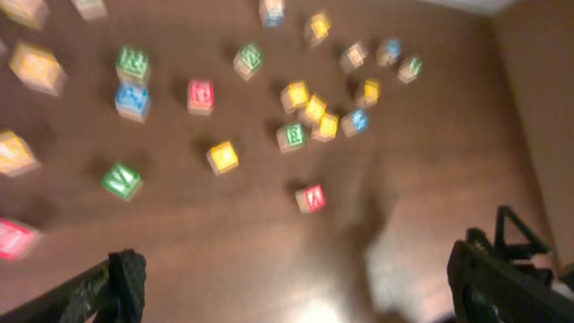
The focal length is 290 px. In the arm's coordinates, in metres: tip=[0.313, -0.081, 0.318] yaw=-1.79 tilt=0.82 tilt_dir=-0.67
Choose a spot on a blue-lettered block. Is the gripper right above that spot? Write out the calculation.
Blue-lettered block: pixel (132, 97)
Spot straight below the gripper: (178, 244)
Offset right in the picture ≈ -0.079 m
Offset up in the picture ≈ 0.179 m
Picture right, in the arm's axes = (cos(yaw), sin(yaw)) = (cos(-1.79), sin(-1.79)) = (-0.217, -0.976)
Picture up, in the arm's axes = (-sin(yaw), cos(yaw)) = (0.976, -0.217)
Move = offset right · picture right + offset up · picture up = -0.079 · (-0.217, -0.976) + 0.179 · (0.976, -0.217) = (0.192, 0.038) m
Target = tip + move = (0.313, -0.081) + (0.192, 0.038) = (0.505, -0.043) m
Length of the move = √(0.192² + 0.038²) = 0.196 m
Lined up (within 0.02 m)? 0.196 ≥ 0.02, so no
